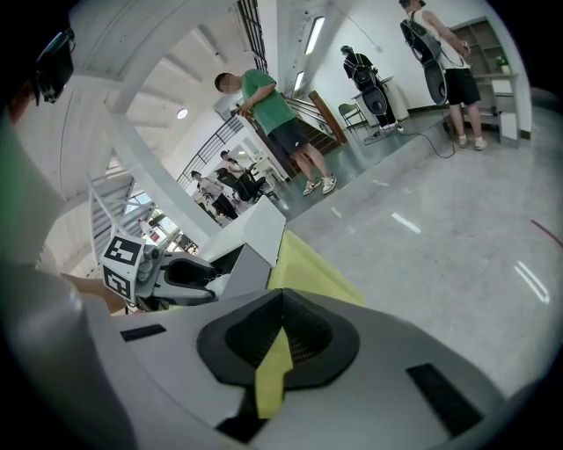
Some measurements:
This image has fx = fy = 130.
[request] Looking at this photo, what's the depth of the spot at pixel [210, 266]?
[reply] 23.2 centimetres
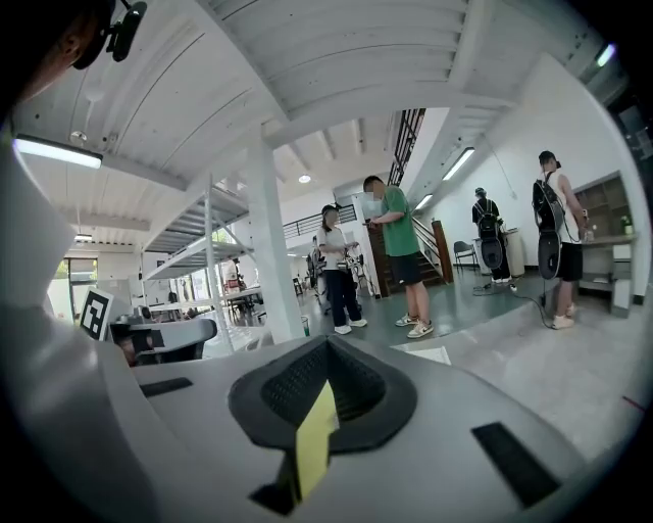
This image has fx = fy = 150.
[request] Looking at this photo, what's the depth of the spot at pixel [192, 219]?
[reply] 127.3 centimetres
